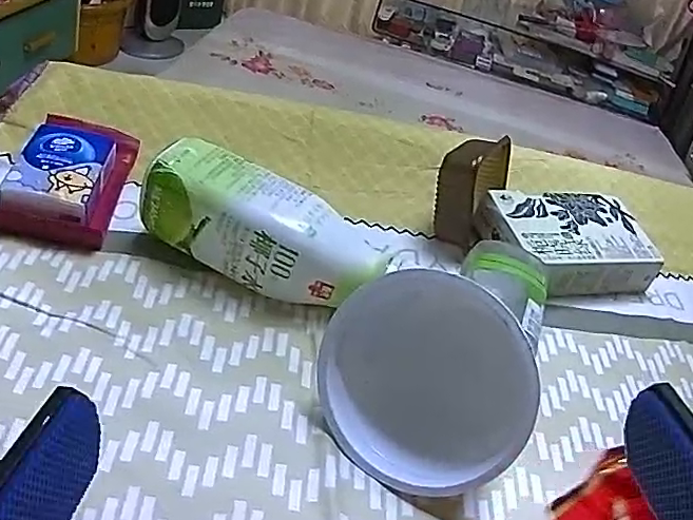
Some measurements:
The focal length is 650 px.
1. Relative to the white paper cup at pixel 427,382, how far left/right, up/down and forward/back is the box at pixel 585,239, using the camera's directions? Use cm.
right: 12.3, up: 5.4, forward: 14.8
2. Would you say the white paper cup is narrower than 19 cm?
Yes.
